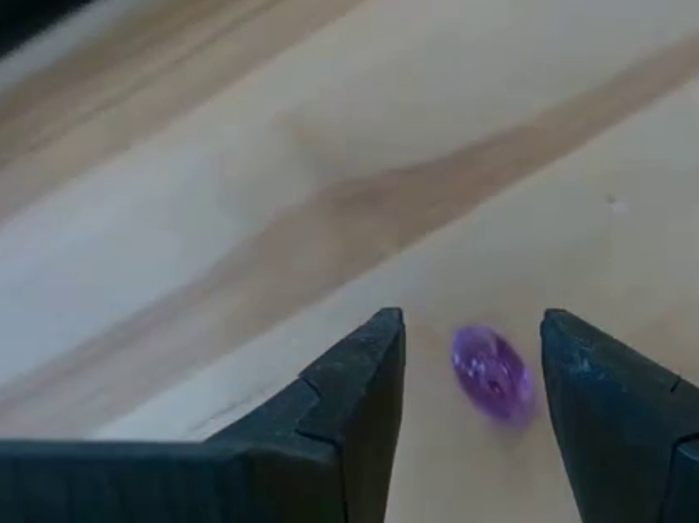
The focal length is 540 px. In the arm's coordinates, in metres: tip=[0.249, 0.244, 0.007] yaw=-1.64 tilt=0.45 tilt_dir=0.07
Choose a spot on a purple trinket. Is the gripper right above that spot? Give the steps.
Purple trinket: at (488, 376)
Going straight down, the gripper lands at: (478, 332)
Error right in the picture ≈ 0.002 m
Error up in the picture ≈ -0.010 m
Picture right, in the arm's axes = (cos(yaw), sin(yaw)) = (cos(-1.64), sin(-1.64)) = (-0.069, -0.998)
Picture up, in the arm's axes = (-sin(yaw), cos(yaw)) = (0.998, -0.069)
Move = error right * picture right + error up * picture up = 0.002 * (-0.069, -0.998) + (-0.010) * (0.998, -0.069) = (-0.010, -0.001) m
Target = tip + move = (0.249, 0.244) + (-0.010, -0.001) = (0.239, 0.243) m
Distance to move = sqrt((-0.010)^2 + (-0.001)^2) = 0.010 m
Lined up (within 0.02 m)? 0.010 < 0.02, so yes
